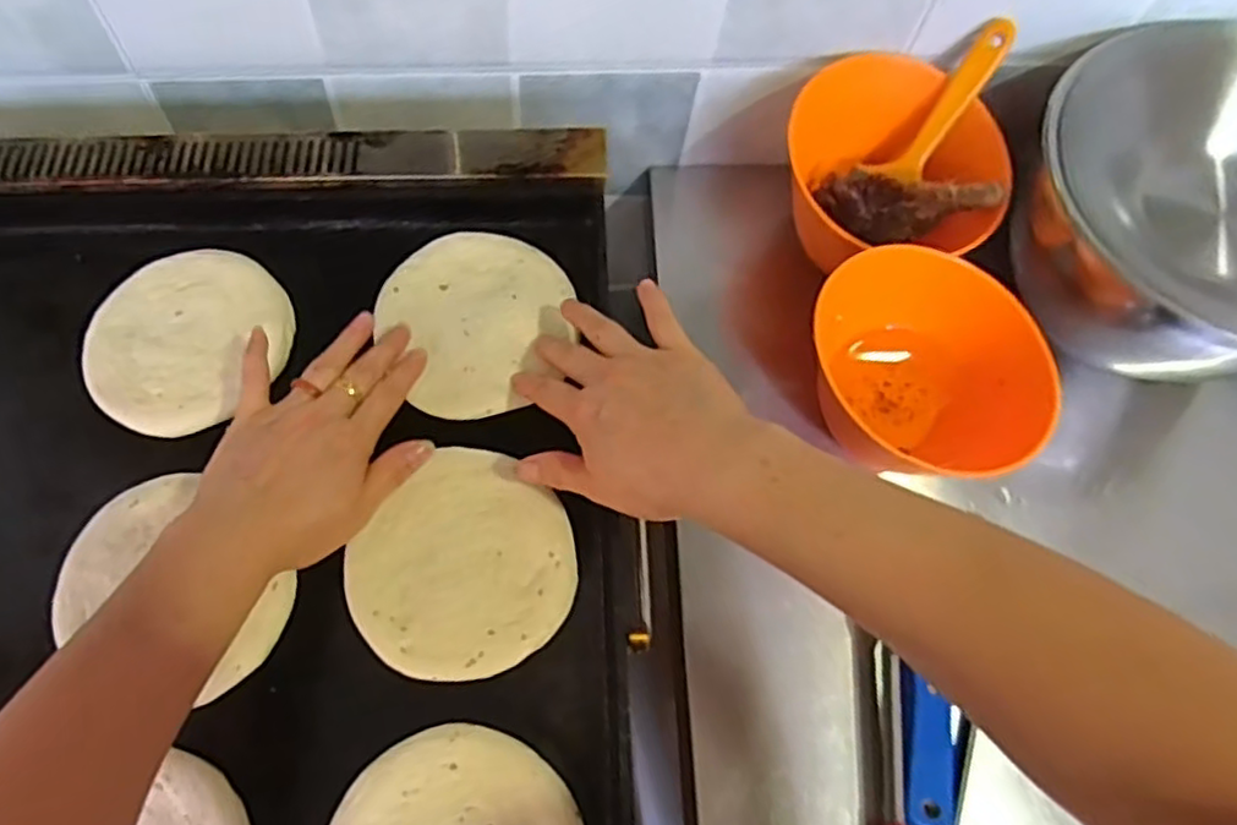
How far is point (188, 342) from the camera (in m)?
0.49
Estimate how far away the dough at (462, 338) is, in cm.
50.2
